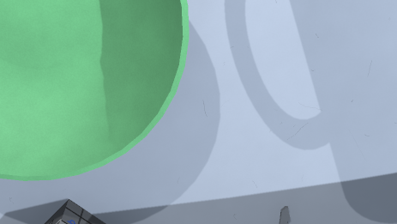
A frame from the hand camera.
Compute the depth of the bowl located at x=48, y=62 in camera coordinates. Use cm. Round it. 27 cm.
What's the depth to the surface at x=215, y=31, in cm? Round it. It's about 27 cm away.
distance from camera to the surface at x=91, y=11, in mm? Estimated at 256 mm.
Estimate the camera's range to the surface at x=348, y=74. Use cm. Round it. Maybe 28 cm.
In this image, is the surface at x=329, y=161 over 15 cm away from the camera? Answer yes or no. Yes.
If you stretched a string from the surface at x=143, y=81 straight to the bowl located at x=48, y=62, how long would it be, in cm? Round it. roughly 6 cm
